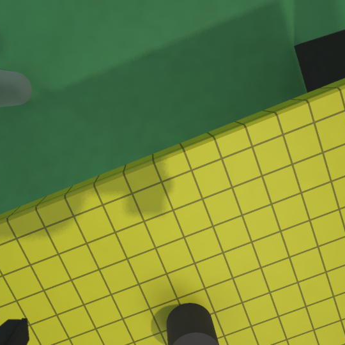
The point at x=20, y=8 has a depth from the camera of 35.9 inches.
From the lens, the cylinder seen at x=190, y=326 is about 9.4 inches away.
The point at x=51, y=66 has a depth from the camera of 37.4 inches.
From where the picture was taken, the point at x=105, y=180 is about 9.5 inches away.
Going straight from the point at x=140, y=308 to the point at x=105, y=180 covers 4.0 inches.
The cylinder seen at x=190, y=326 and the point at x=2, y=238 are 5.7 inches apart.
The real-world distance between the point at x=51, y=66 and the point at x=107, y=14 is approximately 8.1 inches.
